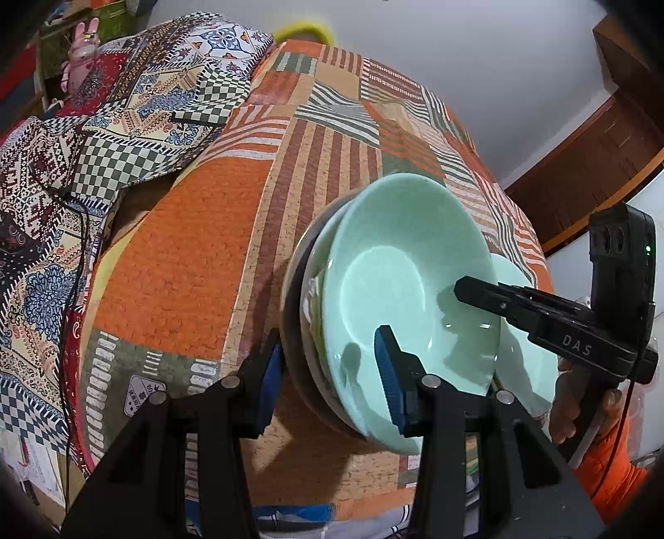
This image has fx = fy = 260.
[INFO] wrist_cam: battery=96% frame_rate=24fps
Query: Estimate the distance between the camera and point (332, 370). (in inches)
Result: 3.5 inches.
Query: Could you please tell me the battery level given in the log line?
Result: 96%
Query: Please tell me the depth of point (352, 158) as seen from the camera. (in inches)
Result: 10.9 inches.
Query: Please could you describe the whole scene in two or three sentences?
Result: Several dishes, with a pale green one at the front, are gathered on a surface covered by a patchwork-style cloth in orange, brown and green. A person in an orange sleeve holds a black handheld device on the right, and a black gripper with blue tips reaches in from the bottom. Patterned fabric lies on the left, with a pale wall and brown wooden furniture behind.
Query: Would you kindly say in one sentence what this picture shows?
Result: A wide-angle view shows an open black gripper with blue tips in front of stacked dishes on a patterned orange cloth, while a hand holds another black device on the right.
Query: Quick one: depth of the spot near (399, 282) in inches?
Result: 6.5 inches.
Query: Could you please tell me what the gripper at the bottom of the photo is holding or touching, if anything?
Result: Nothing clearly; it's open near some dishes.
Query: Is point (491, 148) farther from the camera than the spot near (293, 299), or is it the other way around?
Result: Point (491, 148).
